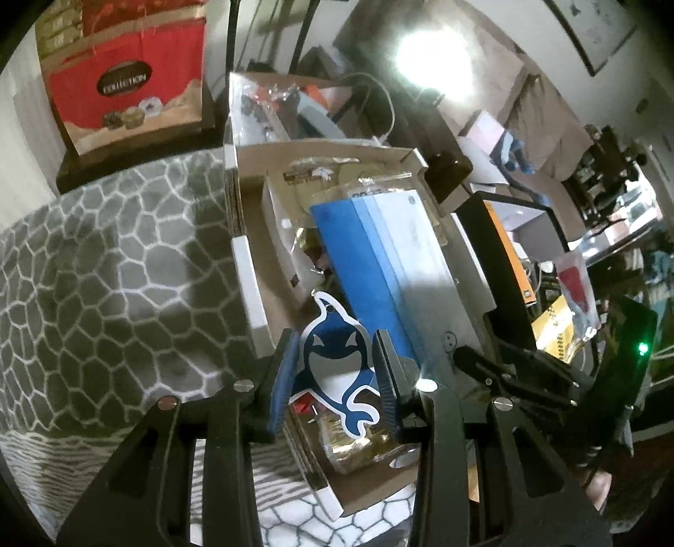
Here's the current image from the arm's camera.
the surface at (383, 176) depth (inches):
8.1
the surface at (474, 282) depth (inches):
7.8
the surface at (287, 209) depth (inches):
6.5
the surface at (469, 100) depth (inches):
26.1
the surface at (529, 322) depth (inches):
8.4
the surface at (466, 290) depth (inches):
8.1
